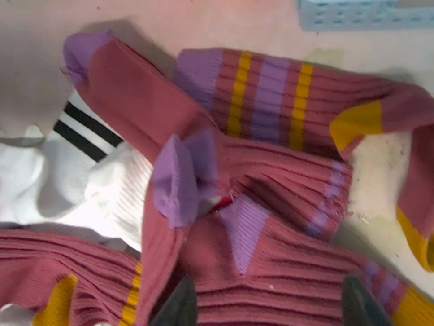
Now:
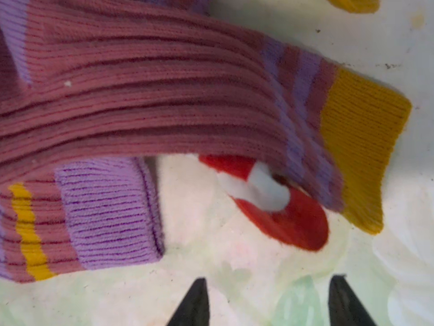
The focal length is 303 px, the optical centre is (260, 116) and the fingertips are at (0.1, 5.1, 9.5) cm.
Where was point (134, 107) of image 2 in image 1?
[308, 314]
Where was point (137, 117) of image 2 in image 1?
[311, 323]
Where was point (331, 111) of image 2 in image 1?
[400, 316]
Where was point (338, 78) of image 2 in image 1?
[408, 295]
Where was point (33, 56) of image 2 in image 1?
[255, 264]
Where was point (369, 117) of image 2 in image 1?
out of view
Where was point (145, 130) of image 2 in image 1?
out of view
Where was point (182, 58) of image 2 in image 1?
[332, 283]
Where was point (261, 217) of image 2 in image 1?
out of view
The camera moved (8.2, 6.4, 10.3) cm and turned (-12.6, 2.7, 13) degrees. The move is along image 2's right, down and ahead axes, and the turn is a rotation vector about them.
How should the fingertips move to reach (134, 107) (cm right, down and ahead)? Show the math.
In image 1: (308, 314)
Lens distortion: small
With the camera's turn undone = (308, 314) rotated by (12.6, -2.7, -13) degrees = (321, 217)
Parallax in x = 321 - 134 = 187 px
Pixels from centre = 321 - 260 = 61 px
Depth = (focal length * move right - pixels from centre * move ahead) / parallax = (303 * 8.2 - 61 * 10.3) / 187 = (2484.6 - 628.3) / 187 = 1856.3 / 187 = 9.9 cm
Right of the camera = (x - centre x) * depth / focal length = (134 - 260) * 9.9 / 303 = -4.1 cm
Down from the camera = (y - centre y) * depth / focal length = (107 - 116) * 9.9 / 303 = -0.3 cm
Offset = (right, down, depth) - fingertips = (-4.1, -0.3, 9.9) - (0.1, 5.1, 9.5) = (-4.2, -5.4, 0.4) cm
Would closing now pinch that exact spot? no
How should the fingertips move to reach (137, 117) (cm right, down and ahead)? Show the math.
In image 1: (311, 323)
Lens distortion: small
With the camera's turn undone = (311, 323) rotated by (12.6, -2.7, -13) degrees = (325, 223)
Parallax in x = 325 - 137 = 188 px
Pixels from centre = 325 - 260 = 65 px
Depth = (focal length * move right - pixels from centre * move ahead) / parallax = (303 * 8.2 - 65 * 10.3) / 188 = (2484.6 - 669.5) / 188 = 1815.1 / 188 = 9.7 cm
Right of the camera = (x - centre x) * depth / focal length = (137 - 260) * 9.7 / 303 = -3.9 cm
Down from the camera = (y - centre y) * depth / focal length = (117 - 116) * 9.7 / 303 = 0.0 cm
Offset = (right, down, depth) - fingertips = (-3.9, 0.0, 9.7) - (0.1, 5.1, 9.5) = (-4.0, -5.1, 0.2) cm
Would closing now pinch that exact spot? no
